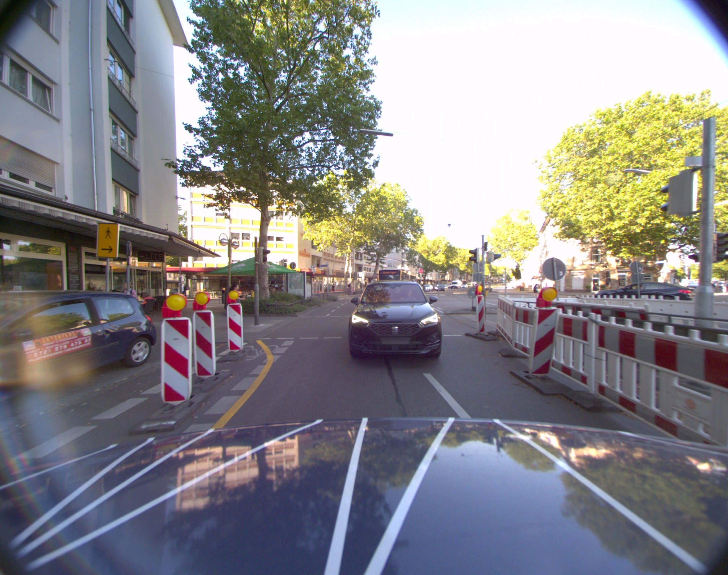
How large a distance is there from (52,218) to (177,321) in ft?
18.8

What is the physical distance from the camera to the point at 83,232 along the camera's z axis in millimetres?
9132

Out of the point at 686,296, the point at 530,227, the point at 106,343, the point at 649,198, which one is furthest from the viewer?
the point at 530,227

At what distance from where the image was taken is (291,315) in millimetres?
12420

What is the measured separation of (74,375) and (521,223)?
61.2 metres

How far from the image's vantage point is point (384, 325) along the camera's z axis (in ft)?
15.2

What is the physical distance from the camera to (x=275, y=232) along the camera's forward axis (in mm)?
33421

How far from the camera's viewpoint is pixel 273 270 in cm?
1600

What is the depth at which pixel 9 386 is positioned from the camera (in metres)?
3.13

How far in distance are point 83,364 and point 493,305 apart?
20.3 metres

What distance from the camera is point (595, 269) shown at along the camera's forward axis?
133 feet

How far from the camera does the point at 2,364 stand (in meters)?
3.07

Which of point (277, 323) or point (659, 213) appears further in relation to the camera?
point (659, 213)

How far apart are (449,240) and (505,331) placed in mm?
77315

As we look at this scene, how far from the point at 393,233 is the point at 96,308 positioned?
134ft

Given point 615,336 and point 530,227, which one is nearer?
point 615,336

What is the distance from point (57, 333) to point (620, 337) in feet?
27.6

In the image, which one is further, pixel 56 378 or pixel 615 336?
pixel 56 378

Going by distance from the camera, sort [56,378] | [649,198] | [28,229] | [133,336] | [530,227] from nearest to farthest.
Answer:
[56,378] → [133,336] → [28,229] → [649,198] → [530,227]

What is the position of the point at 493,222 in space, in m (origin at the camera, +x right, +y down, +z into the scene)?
(32.16, -17.09, 64.21)

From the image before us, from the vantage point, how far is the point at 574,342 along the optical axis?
11.1ft

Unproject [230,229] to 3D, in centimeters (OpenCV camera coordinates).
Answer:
(-1674, -752, 3170)

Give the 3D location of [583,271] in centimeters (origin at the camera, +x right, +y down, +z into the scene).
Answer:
(3550, -300, 4163)
